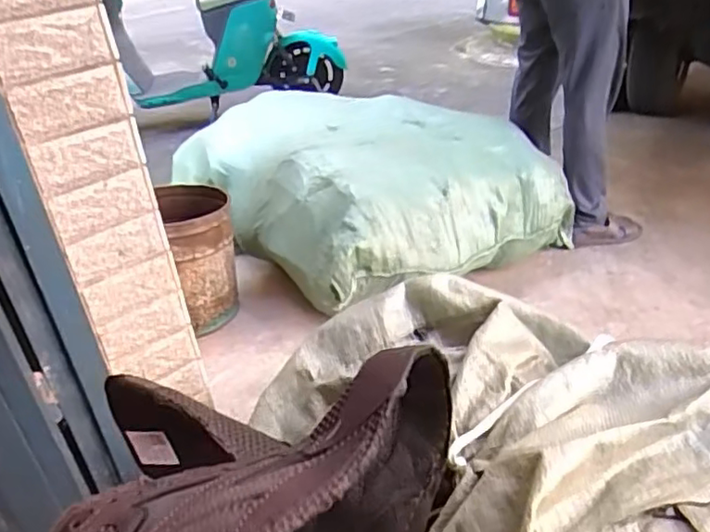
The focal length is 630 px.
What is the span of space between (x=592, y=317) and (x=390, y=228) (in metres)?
0.59

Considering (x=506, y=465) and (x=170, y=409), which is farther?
(x=506, y=465)

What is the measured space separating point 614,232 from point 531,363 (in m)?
1.25

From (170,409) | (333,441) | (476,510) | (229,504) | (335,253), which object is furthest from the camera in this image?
(335,253)

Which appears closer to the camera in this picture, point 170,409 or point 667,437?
point 170,409

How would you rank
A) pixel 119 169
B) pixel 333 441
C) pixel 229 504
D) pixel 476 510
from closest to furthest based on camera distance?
pixel 229 504, pixel 333 441, pixel 476 510, pixel 119 169

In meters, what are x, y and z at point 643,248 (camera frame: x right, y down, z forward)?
(0.876, -0.052, 1.902)

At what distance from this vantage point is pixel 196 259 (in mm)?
1469

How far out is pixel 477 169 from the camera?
164.0 cm

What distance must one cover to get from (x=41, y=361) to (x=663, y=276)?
1.58 meters

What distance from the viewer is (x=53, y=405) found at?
820mm

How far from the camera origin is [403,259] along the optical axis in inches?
56.80

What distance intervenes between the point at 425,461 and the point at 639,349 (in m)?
0.60

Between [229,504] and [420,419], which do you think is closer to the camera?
[229,504]

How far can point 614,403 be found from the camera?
811mm

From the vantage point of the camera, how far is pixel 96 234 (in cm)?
80.1

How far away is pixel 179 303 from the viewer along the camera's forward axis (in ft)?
3.07

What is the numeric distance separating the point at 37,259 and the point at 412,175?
1011 mm

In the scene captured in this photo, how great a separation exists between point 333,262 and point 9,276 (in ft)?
2.53

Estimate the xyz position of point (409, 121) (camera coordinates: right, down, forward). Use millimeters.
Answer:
(158, -419, 1822)

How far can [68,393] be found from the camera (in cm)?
84.0

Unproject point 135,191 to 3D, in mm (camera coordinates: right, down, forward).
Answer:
(-285, -97, 817)

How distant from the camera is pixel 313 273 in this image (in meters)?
1.47
